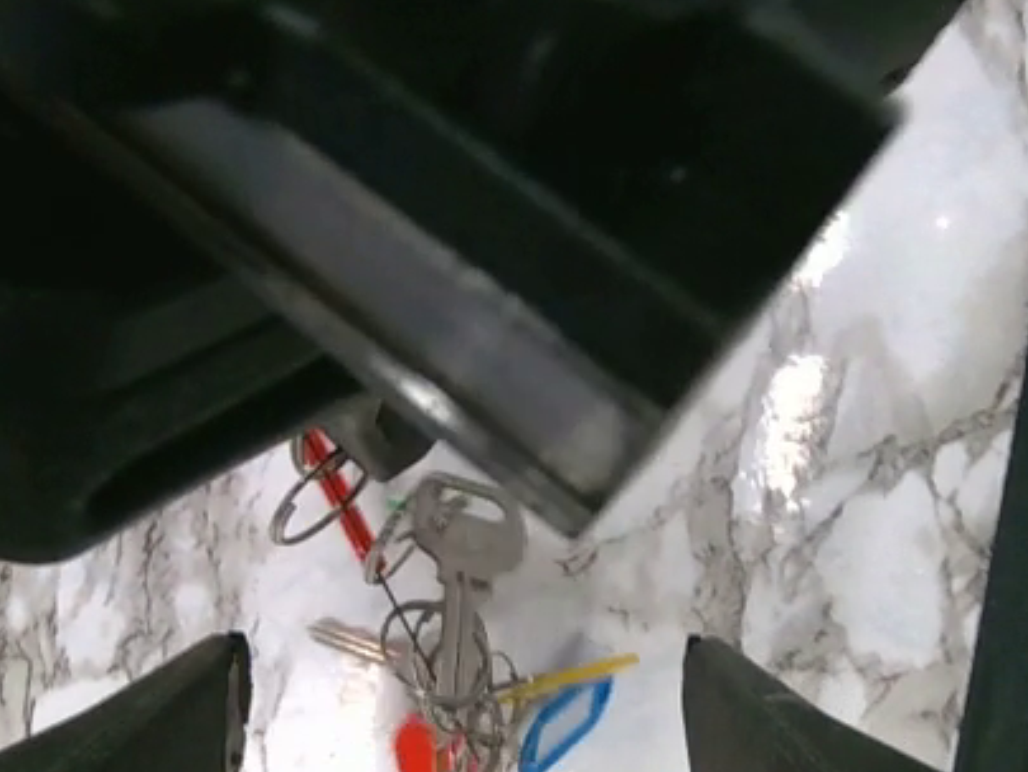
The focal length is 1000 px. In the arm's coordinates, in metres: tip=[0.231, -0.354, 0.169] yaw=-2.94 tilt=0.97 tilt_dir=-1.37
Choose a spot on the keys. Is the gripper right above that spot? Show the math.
Keys: pixel (448, 725)
Spot straight below the gripper: (484, 643)
Gap right in the picture ≈ -0.011 m
Gap up in the picture ≈ -0.024 m
Picture right, in the arm's axes = (cos(yaw), sin(yaw)) = (cos(-2.94), sin(-2.94)) = (-0.980, -0.200)
Picture up, in the arm's axes = (-sin(yaw), cos(yaw)) = (0.200, -0.980)
Move = gap right * picture right + gap up * picture up = -0.011 * (-0.980, -0.200) + (-0.024) * (0.200, -0.980) = (0.006, 0.026) m
Target = tip + move = (0.231, -0.354) + (0.006, 0.026) = (0.237, -0.328) m
Length of the move = sqrt(0.006^2 + 0.026^2) = 0.027 m
Lined up (within 0.02 m)? 0.027 >= 0.02, so no
